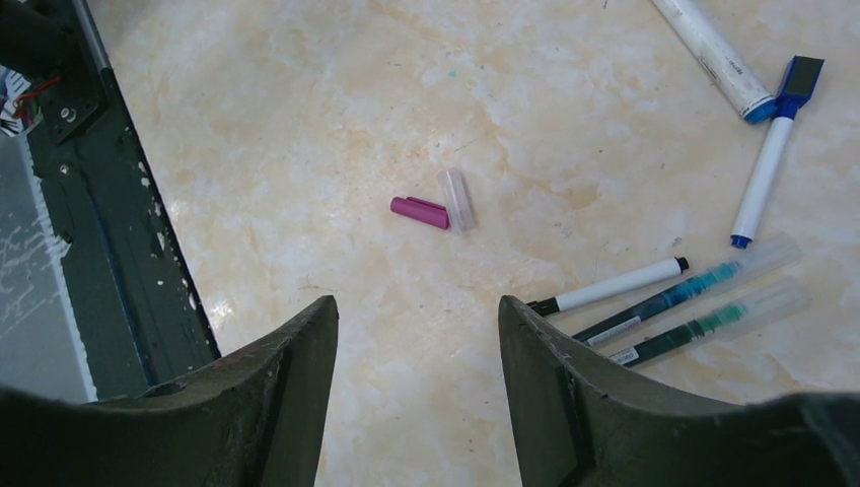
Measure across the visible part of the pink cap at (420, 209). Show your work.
Physical span ≈ 4.3 cm
Endpoints: (391, 199), (450, 220)
Span in pixels = √((450 − 391)² + (220 − 199)²) = 63 px
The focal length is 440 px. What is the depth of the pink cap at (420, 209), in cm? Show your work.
Distance from the camera = focal length × physical span ÷ span in pixels = 440 × 4.3 ÷ 63 = 30.0 cm
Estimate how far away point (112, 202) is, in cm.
39.3
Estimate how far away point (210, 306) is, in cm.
34.1
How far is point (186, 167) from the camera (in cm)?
37.3
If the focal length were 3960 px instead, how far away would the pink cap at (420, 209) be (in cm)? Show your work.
Distance from the camera = focal length × physical span ÷ span in pixels = 3960 × 4.3 ÷ 63 = 270.3 cm
